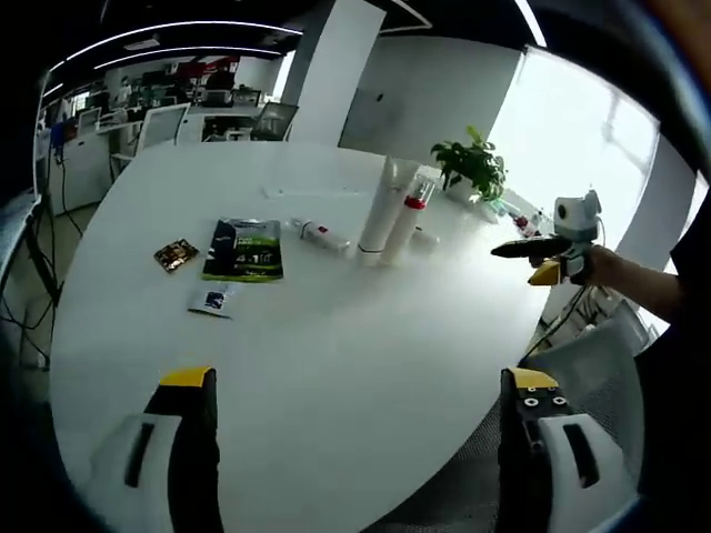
### Guess how far point 272,104 is from the lens.
It's 175.5 cm away.

### How far is it from point 543,282 over to point 368,364?
Just about 22.8 cm.

### Tell me how far into the scene point 514,150 sits, measured from the camera.
About 183.9 cm.

### Which of these two is further from the camera: point 543,282, point 286,245?
Point 286,245 is the farther one.

### How far from the camera would you say point 338,162 is?
I'd estimate 87.6 cm.

### From where this photo was taken, how far away is point 452,118?
Around 222.2 cm.

